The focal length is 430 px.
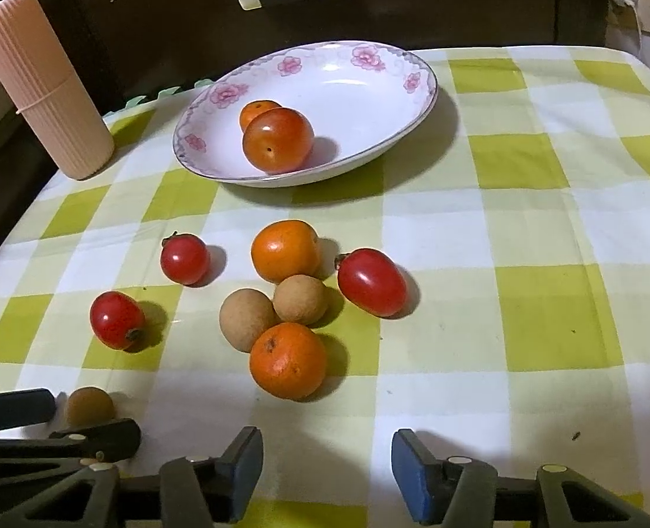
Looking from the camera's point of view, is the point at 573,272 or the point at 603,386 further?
the point at 573,272

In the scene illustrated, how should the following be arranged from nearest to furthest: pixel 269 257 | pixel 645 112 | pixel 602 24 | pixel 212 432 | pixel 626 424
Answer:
pixel 626 424 < pixel 212 432 < pixel 269 257 < pixel 645 112 < pixel 602 24

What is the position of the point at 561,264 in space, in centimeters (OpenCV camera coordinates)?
(11.9, -0.3, 19.9)

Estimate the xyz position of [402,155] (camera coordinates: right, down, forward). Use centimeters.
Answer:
(5.0, -7.2, 27.8)

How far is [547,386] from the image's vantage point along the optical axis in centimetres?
16.3

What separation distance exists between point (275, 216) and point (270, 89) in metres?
0.145

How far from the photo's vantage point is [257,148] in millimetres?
255

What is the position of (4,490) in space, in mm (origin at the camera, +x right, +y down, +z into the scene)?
(-93, 60, 88)

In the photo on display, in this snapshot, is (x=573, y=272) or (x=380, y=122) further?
(x=380, y=122)

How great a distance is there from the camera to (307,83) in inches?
13.58

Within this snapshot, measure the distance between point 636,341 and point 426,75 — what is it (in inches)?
8.40

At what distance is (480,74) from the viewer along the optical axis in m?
0.320

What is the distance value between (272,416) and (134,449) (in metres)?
0.069

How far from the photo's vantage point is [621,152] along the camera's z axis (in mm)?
236

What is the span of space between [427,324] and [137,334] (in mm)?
148

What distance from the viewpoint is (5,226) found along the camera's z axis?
0.345m

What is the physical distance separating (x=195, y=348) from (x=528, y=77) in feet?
1.027

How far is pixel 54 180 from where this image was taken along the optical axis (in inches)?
14.88

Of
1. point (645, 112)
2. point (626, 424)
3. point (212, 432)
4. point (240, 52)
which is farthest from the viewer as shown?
point (240, 52)

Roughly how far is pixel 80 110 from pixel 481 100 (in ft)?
1.060

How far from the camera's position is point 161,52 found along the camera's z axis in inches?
15.83

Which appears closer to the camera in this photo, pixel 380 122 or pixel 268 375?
pixel 268 375

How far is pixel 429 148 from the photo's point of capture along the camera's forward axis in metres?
0.277
